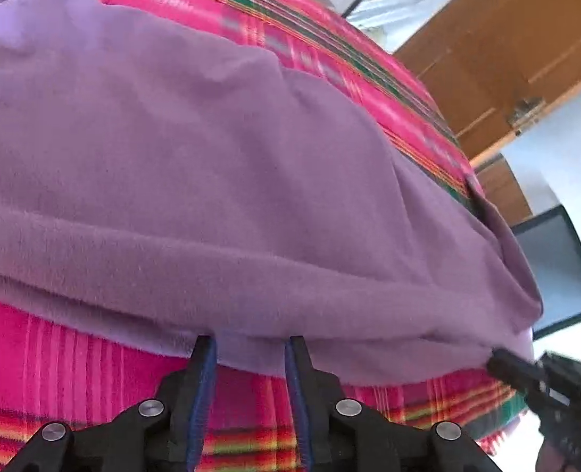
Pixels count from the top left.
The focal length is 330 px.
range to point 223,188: 14.3 centimeters.
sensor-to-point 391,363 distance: 16.7 centimeters.
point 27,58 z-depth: 11.0 centimeters.
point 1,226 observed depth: 7.5 centimeters.
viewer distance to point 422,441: 6.3 centimeters.
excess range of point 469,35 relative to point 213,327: 122.5 centimeters.
